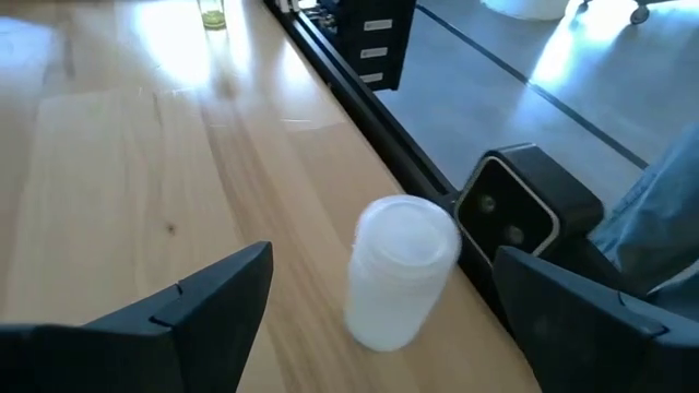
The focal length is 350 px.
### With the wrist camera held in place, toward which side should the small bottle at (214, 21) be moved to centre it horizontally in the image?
Right

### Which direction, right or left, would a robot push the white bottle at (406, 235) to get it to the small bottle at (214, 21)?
Left

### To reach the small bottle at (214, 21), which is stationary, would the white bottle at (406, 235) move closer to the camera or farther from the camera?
Farther

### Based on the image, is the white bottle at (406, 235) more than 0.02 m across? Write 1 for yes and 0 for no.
1

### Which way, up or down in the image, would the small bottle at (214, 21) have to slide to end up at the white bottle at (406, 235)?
Down

